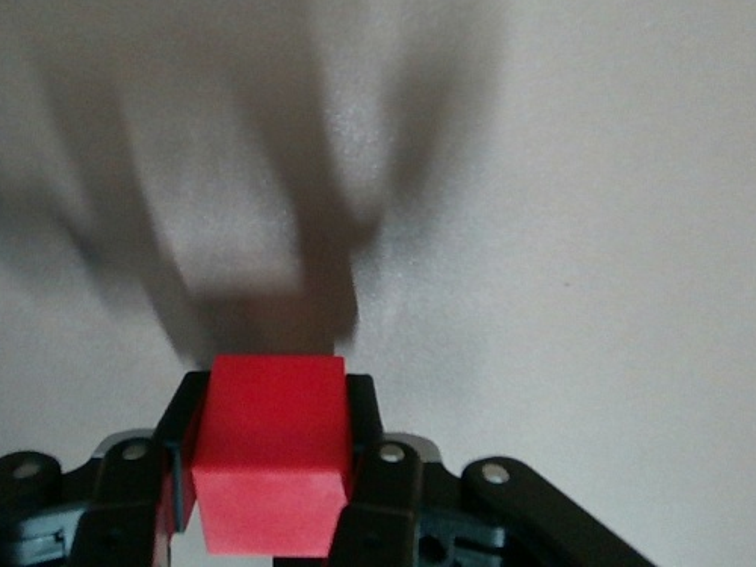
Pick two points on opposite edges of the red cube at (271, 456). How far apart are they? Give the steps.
Actual size ≈ 3.4 cm
Opposite edges: (194, 456), (350, 456)
Size in pixels = 350 - 194 = 156 px
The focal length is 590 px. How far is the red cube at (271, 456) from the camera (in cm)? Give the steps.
Depth = focal length * actual size / size in pixels = 590 * 3.4 / 156 = 12.9 cm
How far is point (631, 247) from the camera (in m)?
0.152
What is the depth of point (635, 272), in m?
0.157
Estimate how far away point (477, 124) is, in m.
0.130
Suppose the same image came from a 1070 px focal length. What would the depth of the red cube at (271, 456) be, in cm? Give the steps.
Depth = focal length * actual size / size in pixels = 1070 * 3.4 / 156 = 23.3 cm
